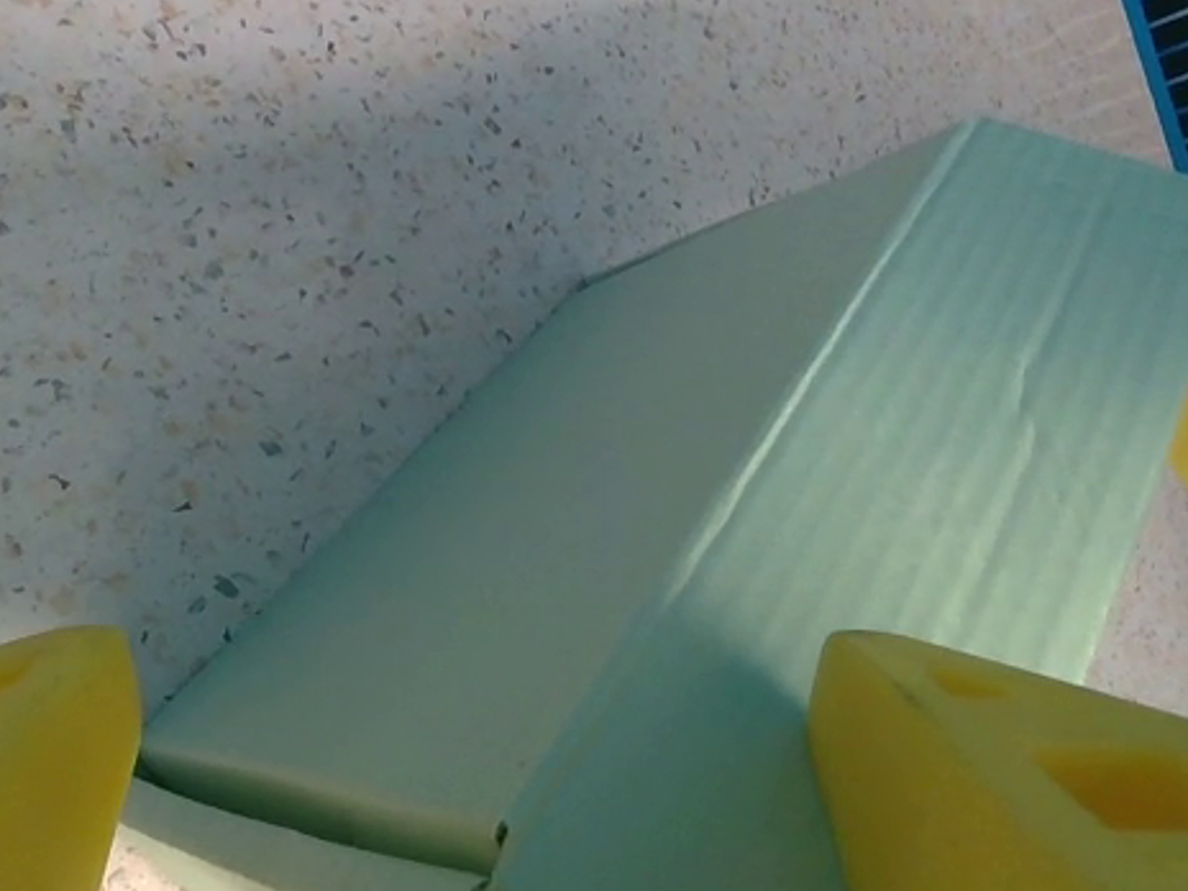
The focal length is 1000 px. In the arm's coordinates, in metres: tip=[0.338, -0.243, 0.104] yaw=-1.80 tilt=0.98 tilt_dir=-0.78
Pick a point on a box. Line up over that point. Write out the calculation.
Box: at (792, 474)
Spot straight below the gripper: (125, 660)
Error right in the picture ≈ 0.038 m
Error up in the picture ≈ 0.022 m
Picture right, in the arm's axes = (cos(yaw), sin(yaw)) = (cos(-1.80), sin(-1.80)) = (-0.227, -0.974)
Picture up, in the arm's axes = (-sin(yaw), cos(yaw)) = (0.974, -0.227)
Move = error right × picture right + error up × picture up = 0.038 × (-0.227, -0.974) + 0.022 × (0.974, -0.227) = (0.013, -0.042) m
Target = tip + move = (0.338, -0.243) + (0.013, -0.042) = (0.351, -0.285) m
Distance to move = √(0.013² + (-0.042)²) = 0.044 m
Lined up to begin with (within 0.02 m)? 0.044 ≥ 0.02, so no
